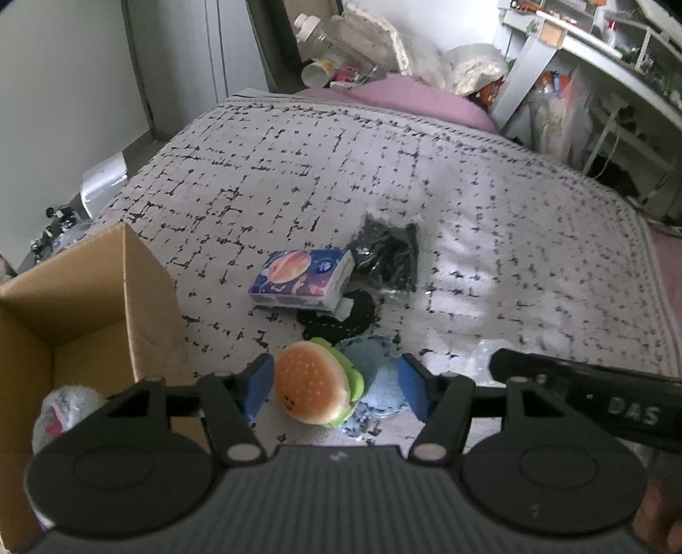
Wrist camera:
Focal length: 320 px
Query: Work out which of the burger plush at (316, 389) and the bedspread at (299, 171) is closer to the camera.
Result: Pretty sure it's the burger plush.
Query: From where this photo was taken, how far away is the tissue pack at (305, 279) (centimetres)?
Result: Roughly 22.6 cm from the viewpoint.
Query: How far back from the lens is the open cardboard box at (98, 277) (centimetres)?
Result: The open cardboard box at (98, 277) sits about 18.8 cm away.
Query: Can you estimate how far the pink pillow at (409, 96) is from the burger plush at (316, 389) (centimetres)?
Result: Best guess: 52.4 cm.
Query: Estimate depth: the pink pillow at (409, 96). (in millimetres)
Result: Roughly 487 mm.
